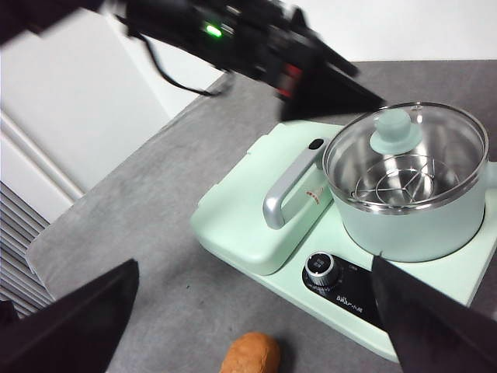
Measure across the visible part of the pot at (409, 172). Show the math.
True span ≈ 16.0 cm
Opposite edges: (389, 107), (441, 255)
Apparent span = √((441 − 389)² + (255 − 107)²) = 157 px
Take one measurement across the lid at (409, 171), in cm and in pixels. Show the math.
True span ≈ 10.4 cm
Opposite edges: (394, 106), (418, 210)
Apparent span = √((418 − 394)² + (210 − 106)²) = 107 px
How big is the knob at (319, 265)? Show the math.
True span ≈ 3.8 cm
Opposite edges: (313, 253), (329, 285)
Apparent span = √((329 − 313)² + (285 − 253)²) = 36 px
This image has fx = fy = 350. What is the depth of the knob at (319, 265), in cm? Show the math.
Depth = focal length × true span / apparent span = 350 × 3.8 / 36 = 36.9 cm
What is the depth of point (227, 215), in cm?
49.0
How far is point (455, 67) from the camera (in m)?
0.673
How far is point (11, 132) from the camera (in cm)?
133.5
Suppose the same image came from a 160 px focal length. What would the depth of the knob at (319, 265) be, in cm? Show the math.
Depth = focal length × true span / apparent span = 160 × 3.8 / 36 = 16.9 cm
